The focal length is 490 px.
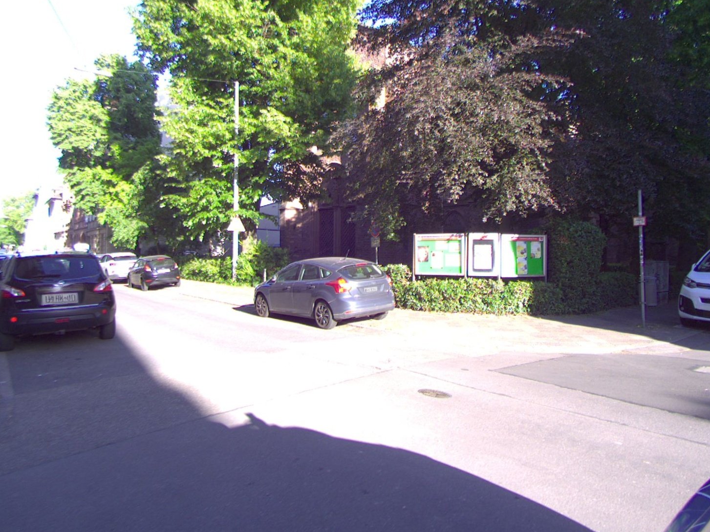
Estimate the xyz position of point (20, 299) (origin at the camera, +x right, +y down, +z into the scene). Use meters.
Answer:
(-5.21, 0.50, 7.23)

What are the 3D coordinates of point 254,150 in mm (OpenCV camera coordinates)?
(-4512, -4973, 21275)

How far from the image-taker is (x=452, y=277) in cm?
1295

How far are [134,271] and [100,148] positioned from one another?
2226cm

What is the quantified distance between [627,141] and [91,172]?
33499 millimetres

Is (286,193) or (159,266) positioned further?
(286,193)

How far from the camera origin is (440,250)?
1305 centimetres

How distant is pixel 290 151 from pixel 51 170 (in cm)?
2943

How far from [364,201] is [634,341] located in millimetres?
11919

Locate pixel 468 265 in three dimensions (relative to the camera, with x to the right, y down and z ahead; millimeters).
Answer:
(2893, -13, 12743)

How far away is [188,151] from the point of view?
21727 millimetres

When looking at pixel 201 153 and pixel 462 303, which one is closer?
pixel 462 303

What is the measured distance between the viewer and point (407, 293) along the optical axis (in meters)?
13.2

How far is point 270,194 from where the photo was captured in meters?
26.0

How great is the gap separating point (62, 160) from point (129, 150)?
7.05 m

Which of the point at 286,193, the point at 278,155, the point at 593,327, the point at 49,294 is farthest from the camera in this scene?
the point at 286,193

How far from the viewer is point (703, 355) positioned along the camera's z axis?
26.7 feet

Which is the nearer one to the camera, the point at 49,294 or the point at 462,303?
the point at 49,294

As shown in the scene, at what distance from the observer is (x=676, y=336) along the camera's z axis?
9930 mm

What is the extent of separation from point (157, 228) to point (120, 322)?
81.2ft

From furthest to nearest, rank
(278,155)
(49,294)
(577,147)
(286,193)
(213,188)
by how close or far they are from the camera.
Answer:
(286,193)
(213,188)
(278,155)
(577,147)
(49,294)

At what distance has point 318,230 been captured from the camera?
1523 inches

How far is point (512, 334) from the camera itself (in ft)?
31.8
